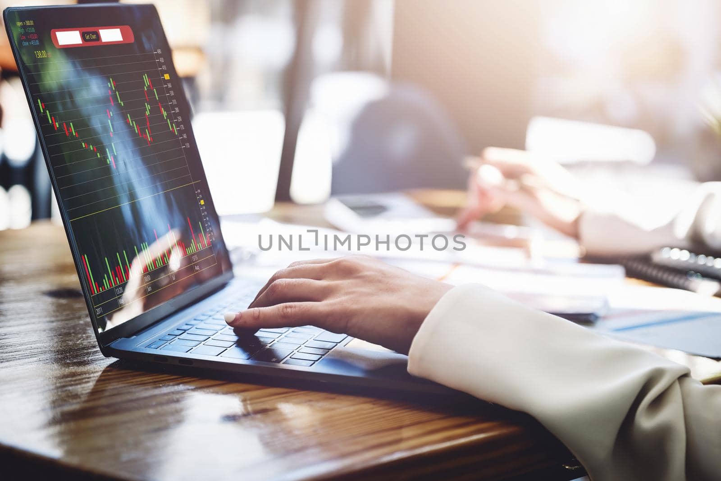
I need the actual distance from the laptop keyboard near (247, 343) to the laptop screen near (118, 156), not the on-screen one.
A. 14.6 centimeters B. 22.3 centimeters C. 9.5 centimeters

A. 14.6 centimeters

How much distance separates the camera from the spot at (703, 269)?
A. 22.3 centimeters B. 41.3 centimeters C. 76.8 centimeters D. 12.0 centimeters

C. 76.8 centimeters

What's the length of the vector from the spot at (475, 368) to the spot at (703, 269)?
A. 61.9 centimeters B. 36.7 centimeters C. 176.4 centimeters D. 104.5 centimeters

B. 36.7 centimeters

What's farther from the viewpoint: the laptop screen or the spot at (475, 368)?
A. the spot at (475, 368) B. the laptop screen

B. the laptop screen

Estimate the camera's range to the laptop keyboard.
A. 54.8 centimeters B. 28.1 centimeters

A. 54.8 centimeters

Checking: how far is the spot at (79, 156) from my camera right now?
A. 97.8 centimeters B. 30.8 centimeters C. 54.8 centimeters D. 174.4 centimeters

C. 54.8 centimeters

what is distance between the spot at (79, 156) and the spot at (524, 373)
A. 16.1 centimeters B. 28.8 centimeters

B. 28.8 centimeters

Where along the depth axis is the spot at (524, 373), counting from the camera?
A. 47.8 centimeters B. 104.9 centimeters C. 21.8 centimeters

A. 47.8 centimeters

